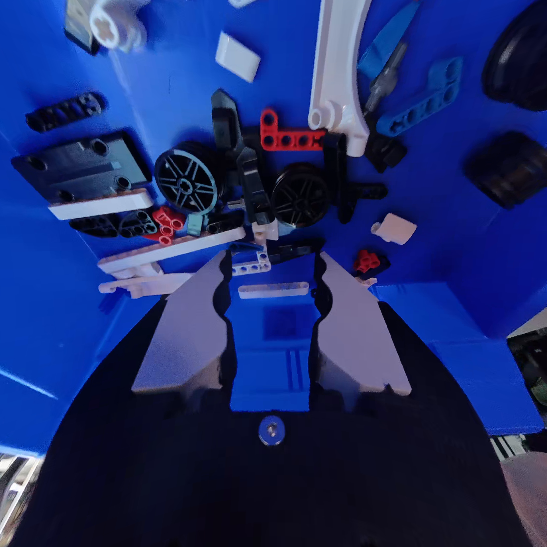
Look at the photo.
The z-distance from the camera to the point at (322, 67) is 88mm.
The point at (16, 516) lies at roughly 3501mm from the camera.
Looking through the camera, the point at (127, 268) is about 156mm away.
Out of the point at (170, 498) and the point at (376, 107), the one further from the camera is the point at (376, 107).
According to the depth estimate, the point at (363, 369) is 67mm from the camera.
